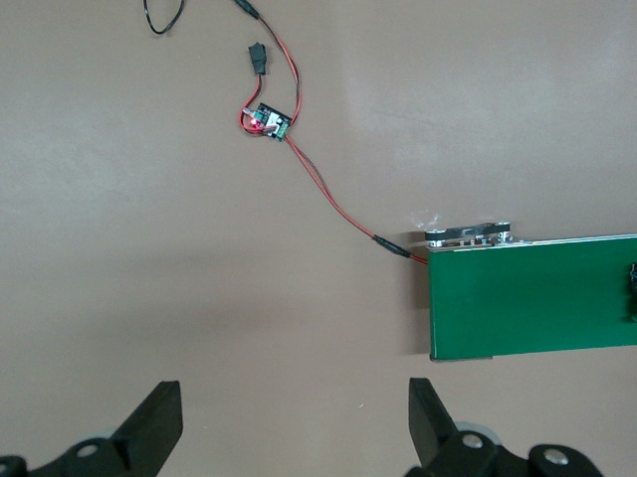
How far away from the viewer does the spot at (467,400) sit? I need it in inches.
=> The spot at (467,400) sits about 23.7 in away.
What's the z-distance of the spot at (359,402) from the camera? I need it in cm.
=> 60.3 cm from the camera.
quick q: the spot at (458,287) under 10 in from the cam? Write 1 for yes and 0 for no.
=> 0
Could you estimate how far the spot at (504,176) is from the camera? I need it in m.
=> The depth is 0.547 m.
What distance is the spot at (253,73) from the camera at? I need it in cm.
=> 52.5 cm, roughly.
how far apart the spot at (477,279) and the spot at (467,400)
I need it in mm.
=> Somewhere around 227 mm.
